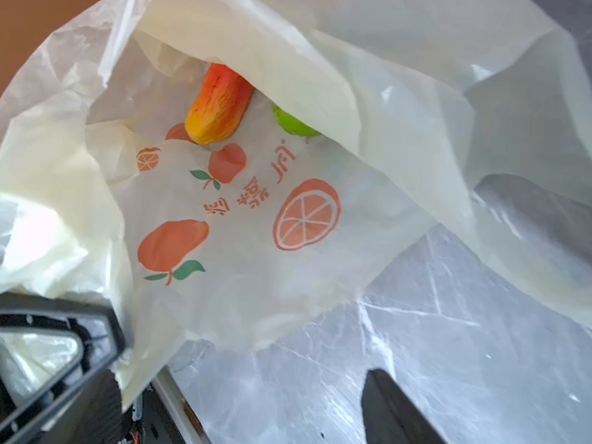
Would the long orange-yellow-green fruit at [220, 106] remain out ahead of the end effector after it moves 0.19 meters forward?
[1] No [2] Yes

[2] Yes

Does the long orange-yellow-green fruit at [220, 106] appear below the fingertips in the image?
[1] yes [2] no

[2] no

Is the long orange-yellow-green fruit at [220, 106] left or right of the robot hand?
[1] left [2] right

[1] left

